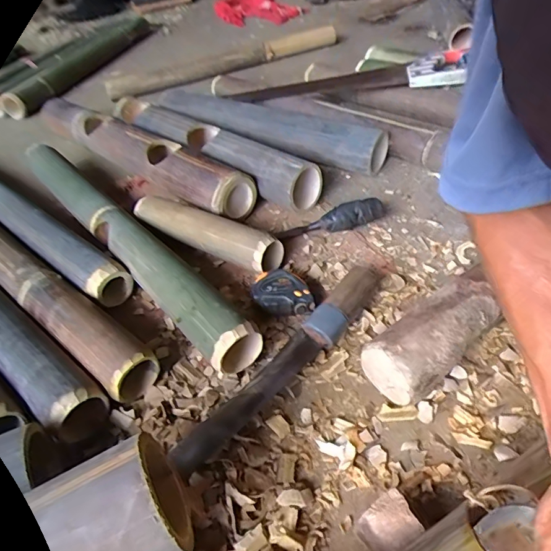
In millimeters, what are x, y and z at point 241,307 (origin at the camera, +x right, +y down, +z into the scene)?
(-43, 40, 539)

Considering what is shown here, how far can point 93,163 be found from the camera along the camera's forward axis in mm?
937

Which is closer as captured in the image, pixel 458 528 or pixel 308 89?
pixel 458 528

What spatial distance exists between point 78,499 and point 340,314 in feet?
0.997

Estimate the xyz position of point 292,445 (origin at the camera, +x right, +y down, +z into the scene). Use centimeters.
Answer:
(1.7, 16.6, 41.6)

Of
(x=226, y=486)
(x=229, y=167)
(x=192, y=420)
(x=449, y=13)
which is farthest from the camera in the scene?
(x=449, y=13)

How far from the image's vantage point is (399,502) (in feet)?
1.092

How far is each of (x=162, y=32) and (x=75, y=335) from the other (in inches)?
52.70

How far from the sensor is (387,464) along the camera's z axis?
15.37 inches

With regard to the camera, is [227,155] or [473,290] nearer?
[473,290]

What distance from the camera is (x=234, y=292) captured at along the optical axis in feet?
1.821

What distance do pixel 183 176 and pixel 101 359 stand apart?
31.9 centimetres

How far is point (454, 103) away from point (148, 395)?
2.299ft

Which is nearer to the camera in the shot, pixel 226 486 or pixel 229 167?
pixel 226 486

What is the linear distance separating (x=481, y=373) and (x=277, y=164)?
0.387 metres

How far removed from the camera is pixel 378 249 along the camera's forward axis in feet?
1.918

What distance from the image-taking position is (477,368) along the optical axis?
1.473ft

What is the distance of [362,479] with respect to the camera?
386 millimetres

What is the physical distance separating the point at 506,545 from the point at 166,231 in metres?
0.535

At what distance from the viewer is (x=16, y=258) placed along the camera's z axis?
0.577 m

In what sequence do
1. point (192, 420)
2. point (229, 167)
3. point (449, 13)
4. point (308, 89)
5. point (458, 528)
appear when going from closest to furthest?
point (458, 528) < point (192, 420) < point (229, 167) < point (308, 89) < point (449, 13)

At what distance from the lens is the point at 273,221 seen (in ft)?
2.118

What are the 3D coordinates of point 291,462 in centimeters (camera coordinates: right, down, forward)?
(1.5, 17.5, 39.9)
